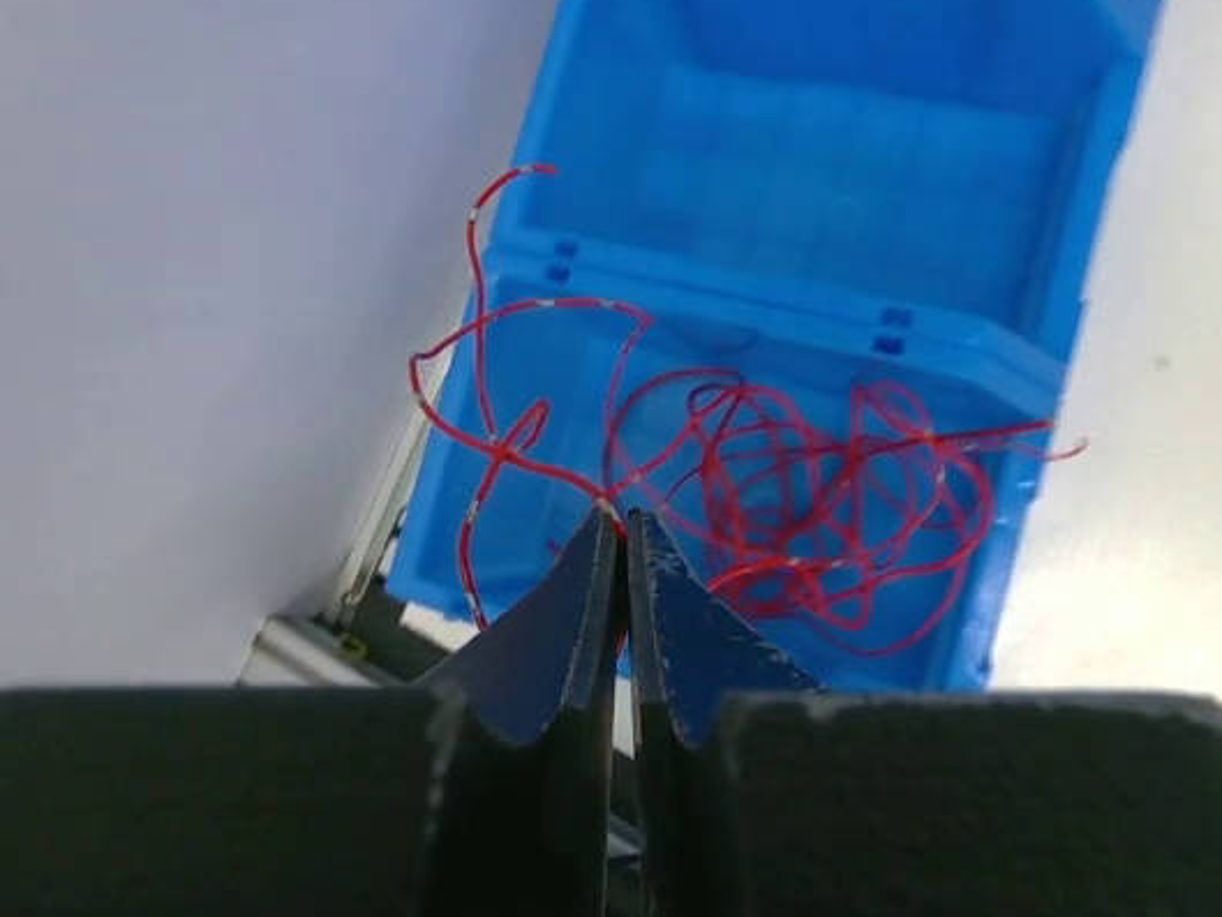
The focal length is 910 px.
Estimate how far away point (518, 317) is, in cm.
40.0
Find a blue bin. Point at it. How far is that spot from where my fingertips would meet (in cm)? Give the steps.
Where the fingertips would meet: at (615, 532), depth ≈ 14.9 cm
Blue bin: at (851, 125), depth ≈ 45.1 cm
Forward = object depth - fingertip depth = 45.1 - 14.9 = 30.2 cm
Right of the fingertips ≈ 11.4 cm
Down from the fingertips ≈ -16.8 cm
Straight-line distance = sqrt(forward^2 + right^2 + down^2) = sqrt(30.2^2 + 11.4^2 + (-16.8)^2) = 36.4 cm
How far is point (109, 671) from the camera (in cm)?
43.7
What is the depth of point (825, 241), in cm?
44.9
